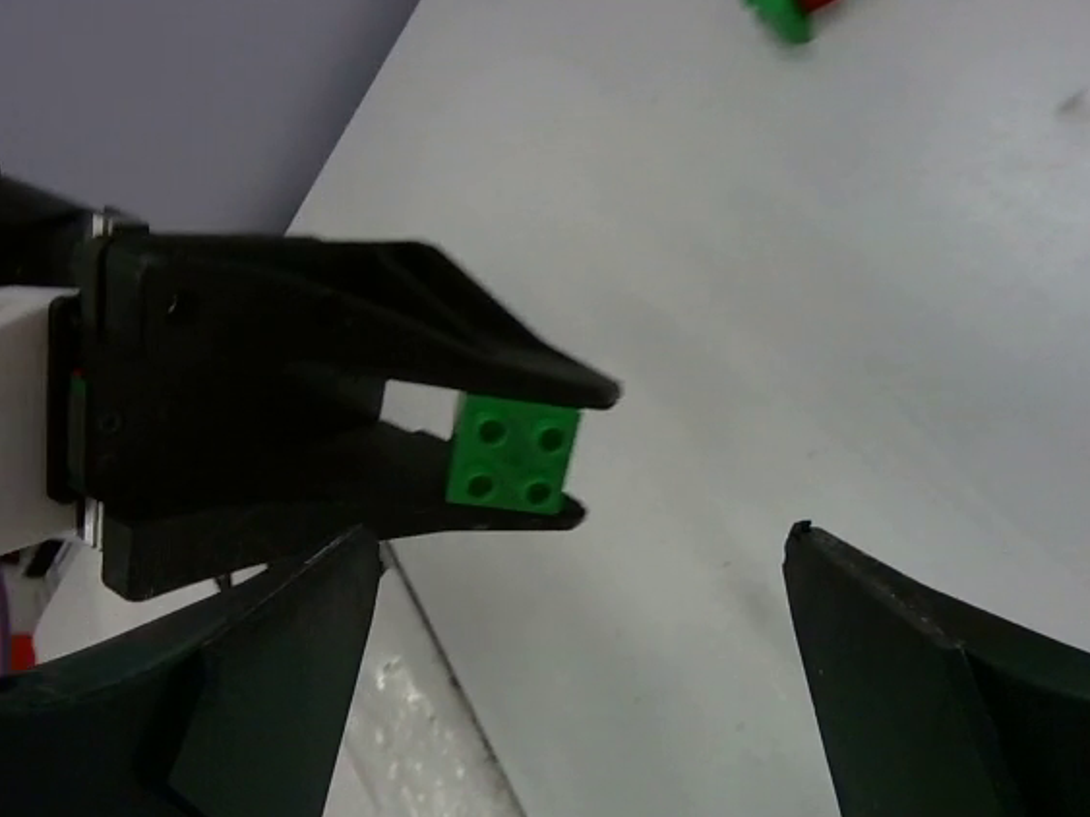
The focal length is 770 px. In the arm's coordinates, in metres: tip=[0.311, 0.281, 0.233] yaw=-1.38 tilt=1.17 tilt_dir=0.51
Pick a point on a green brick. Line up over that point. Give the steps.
Green brick: at (510, 446)
Where the gripper would land: (904, 570)
Offset right in the picture ≈ -0.042 m
Offset up in the picture ≈ 0.029 m
Picture right, in the arm's axes = (cos(yaw), sin(yaw)) = (cos(-1.38), sin(-1.38)) = (0.190, -0.982)
Picture up, in the arm's axes = (-sin(yaw), cos(yaw)) = (0.982, 0.190)
Move = offset right × picture right + offset up × picture up = -0.042 × (0.190, -0.982) + 0.029 × (0.982, 0.190) = (0.020, 0.047) m
New position = tip + move = (0.311, 0.281) + (0.020, 0.047) = (0.331, 0.328) m
Length of the move = √(0.020² + 0.047²) = 0.051 m
Already lined up (within 0.02 m)? 0.051 ≥ 0.02, so no
